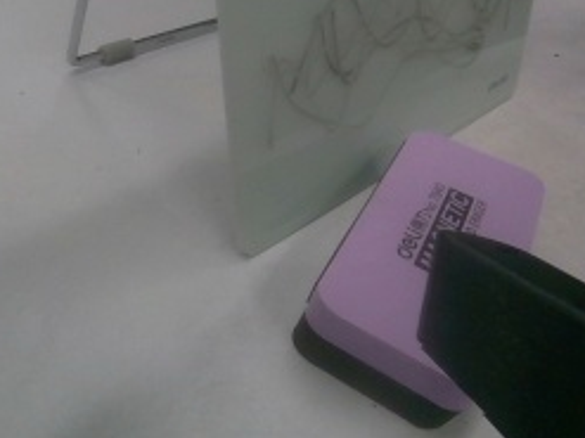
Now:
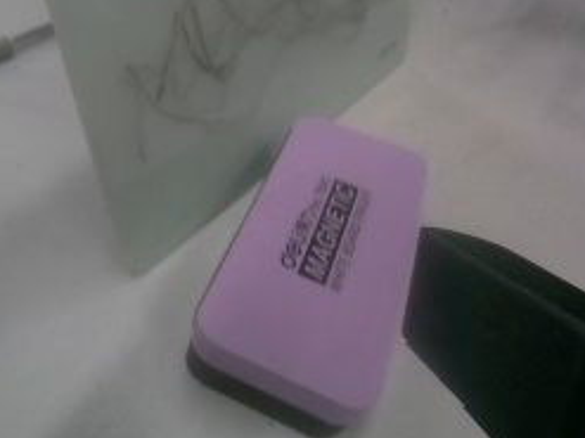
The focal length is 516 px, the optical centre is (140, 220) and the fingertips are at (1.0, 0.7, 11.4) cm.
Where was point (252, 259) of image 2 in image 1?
[369, 246]
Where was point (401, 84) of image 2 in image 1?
[510, 116]
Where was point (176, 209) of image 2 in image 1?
[290, 200]
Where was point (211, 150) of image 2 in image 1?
[328, 149]
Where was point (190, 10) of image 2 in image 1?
[329, 14]
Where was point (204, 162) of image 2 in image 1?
[321, 159]
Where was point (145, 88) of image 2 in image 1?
[282, 80]
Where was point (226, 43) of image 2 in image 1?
[355, 50]
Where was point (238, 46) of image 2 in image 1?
[364, 54]
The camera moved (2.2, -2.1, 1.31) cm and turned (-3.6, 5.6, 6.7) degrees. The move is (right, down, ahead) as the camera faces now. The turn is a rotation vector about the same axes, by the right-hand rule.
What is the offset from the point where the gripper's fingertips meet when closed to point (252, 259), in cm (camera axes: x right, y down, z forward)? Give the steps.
Match in image 1: (369, 246)
Lens distortion: small
Corrected for the turn = (369, 246) rotated by (3.6, -5.6, -6.7) degrees = (311, 190)
Shift in y = 190 - 259 = -69 px
Pixels from centre = 190 - 220 = -30 px
Depth = (focal length * move down - pixels from centre * move ahead) / shift = (516 * (-2.1) - (-30) * 1.31) / (-69) = (-1083.6 - (-39.3)) / (-69) = -1044.3 / (-69) = 15.1 cm
Right of the camera = (x - centre x) * depth / focal length = (252 - 140) * 15.1 / 516 = 3.3 cm
Down from the camera = (y - centre y) * depth / focal length = (259 - 220) * 15.1 / 516 = 1.1 cm
Offset = (right, down, depth) - fingertips = (3.3, 1.1, 15.1) - (1.0, 0.7, 11.4) = (2.3, 0.4, 3.7) cm
Would closing now pinch that exact spot? no
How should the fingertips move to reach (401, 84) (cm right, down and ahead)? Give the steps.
Match in image 1: (510, 116)
Lens distortion: small
Corrected for the turn = (510, 116) rotated by (3.6, -5.6, -6.7) degrees = (428, 51)
Shift in y = 51 - 84 = -33 px
Pixels from centre = 51 - 220 = -169 px
Depth = (focal length * move down - pixels from centre * move ahead) / shift = (516 * (-2.1) - (-169) * 1.31) / (-33) = (-1083.6 - (-221.39)) / (-33) = -862.21 / (-33) = 26.1 cm
Right of the camera ~ 13.4 cm
Down from the camera ~ -7.0 cm
Offset = (right, down, depth) - fingertips = (13.4, -7.0, 26.1) - (1.0, 0.7, 11.4) = (12.4, -7.7, 14.7) cm
Would closing now pinch that exact spot? no
